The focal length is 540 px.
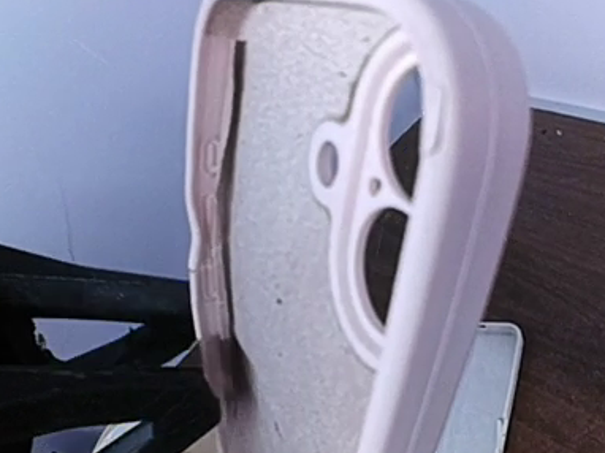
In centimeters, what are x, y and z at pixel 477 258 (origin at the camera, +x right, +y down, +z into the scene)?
(1.5, 0.3, 4.4)

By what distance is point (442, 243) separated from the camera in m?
0.043

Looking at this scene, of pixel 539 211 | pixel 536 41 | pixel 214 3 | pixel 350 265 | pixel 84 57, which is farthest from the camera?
pixel 536 41

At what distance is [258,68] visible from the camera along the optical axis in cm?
8.6

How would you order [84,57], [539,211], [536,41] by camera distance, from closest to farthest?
[539,211]
[84,57]
[536,41]

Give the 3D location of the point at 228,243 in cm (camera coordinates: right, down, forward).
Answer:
(-1.5, 0.3, 10.8)

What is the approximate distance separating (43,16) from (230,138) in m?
0.488

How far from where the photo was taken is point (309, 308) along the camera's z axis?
3.19 inches

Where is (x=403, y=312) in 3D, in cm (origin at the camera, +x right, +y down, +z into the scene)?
(0.9, 0.7, 4.6)

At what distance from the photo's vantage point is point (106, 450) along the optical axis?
11.6cm

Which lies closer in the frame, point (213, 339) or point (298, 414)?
point (298, 414)

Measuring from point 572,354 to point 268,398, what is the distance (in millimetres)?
333

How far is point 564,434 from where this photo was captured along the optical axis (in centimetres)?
31.8

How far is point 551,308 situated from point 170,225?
0.416 metres

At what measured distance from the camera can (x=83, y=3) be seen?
0.490 meters

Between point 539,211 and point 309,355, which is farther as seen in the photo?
point 539,211

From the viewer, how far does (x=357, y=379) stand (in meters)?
0.072

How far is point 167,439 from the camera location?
114 mm

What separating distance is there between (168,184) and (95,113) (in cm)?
11.8

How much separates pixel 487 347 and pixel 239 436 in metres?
0.315

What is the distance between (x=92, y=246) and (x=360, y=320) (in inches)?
21.66

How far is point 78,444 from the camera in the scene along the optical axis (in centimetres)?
57.2
